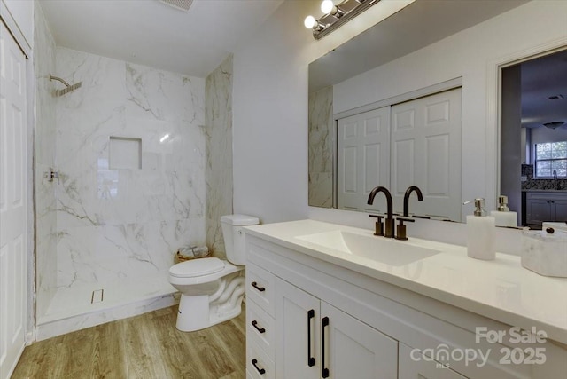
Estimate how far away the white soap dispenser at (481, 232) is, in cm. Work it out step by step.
Edges: (477, 198), (482, 260)
True span ≈ 20.0 cm
Span in the image = √((482 - 477)² + (260 - 198)²) = 62 px
Focal length ≈ 260 px
Distance = focal length · true span / span in the image = 260 · 20.0 / 62 = 83.9 cm
